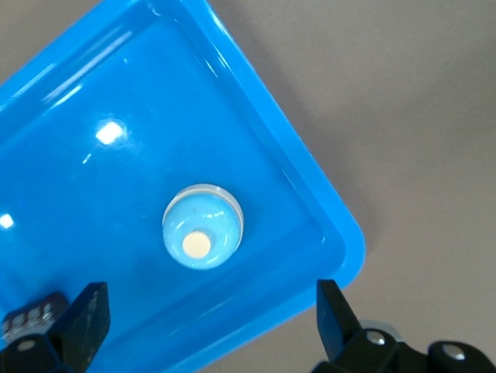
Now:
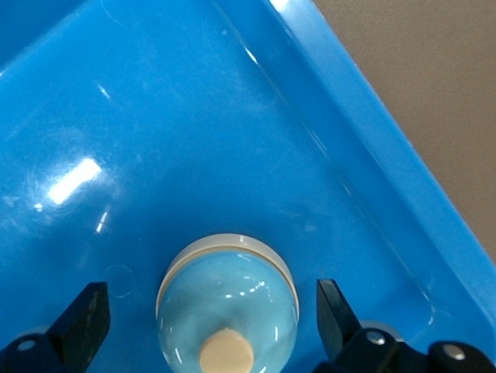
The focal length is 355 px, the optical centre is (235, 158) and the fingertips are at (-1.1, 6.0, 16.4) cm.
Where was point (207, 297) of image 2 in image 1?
[189, 215]
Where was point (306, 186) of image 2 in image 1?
[253, 159]
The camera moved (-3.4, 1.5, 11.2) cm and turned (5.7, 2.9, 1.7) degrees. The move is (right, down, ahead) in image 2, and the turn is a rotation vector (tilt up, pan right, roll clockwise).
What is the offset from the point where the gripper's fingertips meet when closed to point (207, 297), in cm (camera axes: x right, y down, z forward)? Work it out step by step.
Same point in image 1: (189, 215)
Lens distortion: small
With the camera's turn undone = (189, 215) rotated by (-5.7, -2.9, -1.7) degrees = (172, 254)
Shift in y = 254 - 297 = -43 px
Pixels from centre = 254 - 158 = 96 px
Depth = (focal length * move down - pixels from centre * move ahead) / shift = (355 * 1.5 - 96 * 11.2) / (-43) = (532.5 - 1075.2) / (-43) = -542.7 / (-43) = 12.6 cm
Right of the camera = (x - centre x) * depth / focal length = (207 - 235) * 12.6 / 355 = -1.0 cm
Down from the camera = (y - centre y) * depth / focal length = (297 - 158) * 12.6 / 355 = 4.9 cm
From the fingertips = (right, down, depth) - fingertips = (-1.0, 4.9, 12.6) - (-1.1, 6.0, 16.4) = (0.1, -1.1, -3.8) cm
Between the fingers? maybe
